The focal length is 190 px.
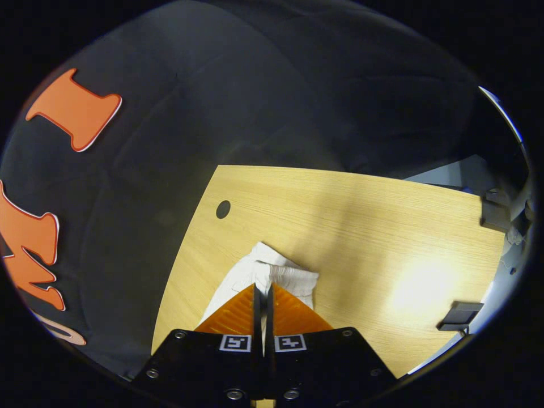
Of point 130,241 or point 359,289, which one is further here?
point 130,241

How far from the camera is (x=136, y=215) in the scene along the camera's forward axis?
358 millimetres

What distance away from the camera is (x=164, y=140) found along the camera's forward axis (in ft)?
1.193

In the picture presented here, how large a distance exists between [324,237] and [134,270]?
0.505 metres

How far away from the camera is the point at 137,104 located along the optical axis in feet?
0.853

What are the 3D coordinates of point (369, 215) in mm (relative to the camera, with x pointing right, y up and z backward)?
(159, -19, -265)

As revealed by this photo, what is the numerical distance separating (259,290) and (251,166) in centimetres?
41.2

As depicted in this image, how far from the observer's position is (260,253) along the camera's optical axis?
327 millimetres

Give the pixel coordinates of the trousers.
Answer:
[259, 272]

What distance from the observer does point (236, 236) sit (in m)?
0.396

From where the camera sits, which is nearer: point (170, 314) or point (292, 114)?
point (170, 314)

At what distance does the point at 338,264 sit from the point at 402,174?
97.5 centimetres

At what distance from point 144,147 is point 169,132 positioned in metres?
0.078

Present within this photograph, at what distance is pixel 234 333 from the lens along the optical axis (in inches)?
2.75

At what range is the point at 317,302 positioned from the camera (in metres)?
0.241

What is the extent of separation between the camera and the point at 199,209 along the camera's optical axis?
529 mm

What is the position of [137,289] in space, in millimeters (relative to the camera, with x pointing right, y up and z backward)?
(-407, -298, -380)

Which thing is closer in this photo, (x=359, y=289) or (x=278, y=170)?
(x=359, y=289)
